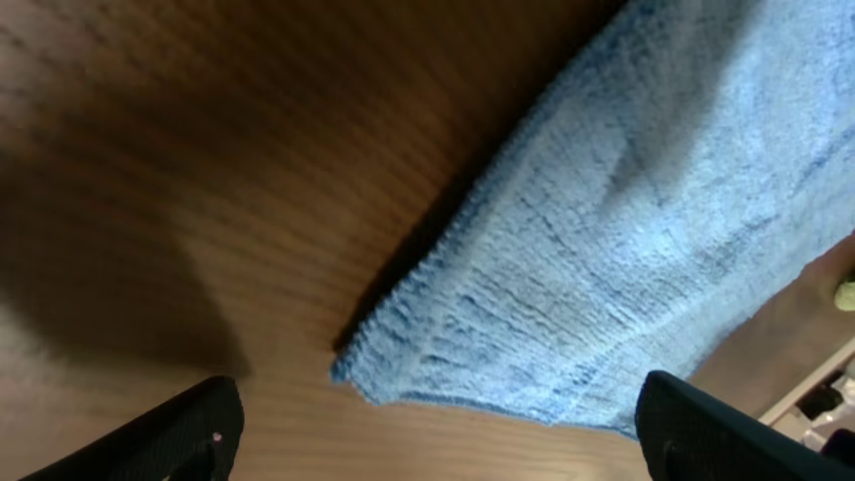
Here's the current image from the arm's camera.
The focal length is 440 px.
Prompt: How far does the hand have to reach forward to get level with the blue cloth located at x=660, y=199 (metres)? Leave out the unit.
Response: 0.062

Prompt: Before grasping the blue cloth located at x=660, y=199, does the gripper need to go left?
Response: No

